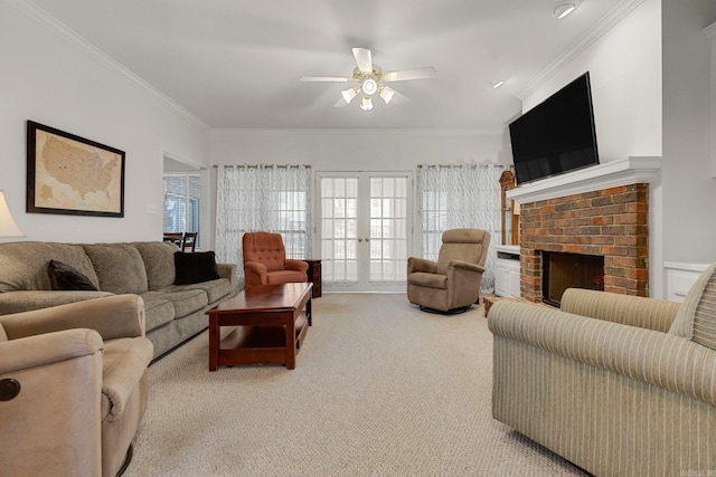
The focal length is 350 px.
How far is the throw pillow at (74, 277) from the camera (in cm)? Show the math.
Edges: (51, 286), (96, 287)
Real size: about 30.3 cm
Size in the image = sqrt((96 - 51)^2 + (287 - 286)^2) = 45 px
Depth = focal length * real size / size in the image = 350 * 30.3 / 45 = 235.7 cm
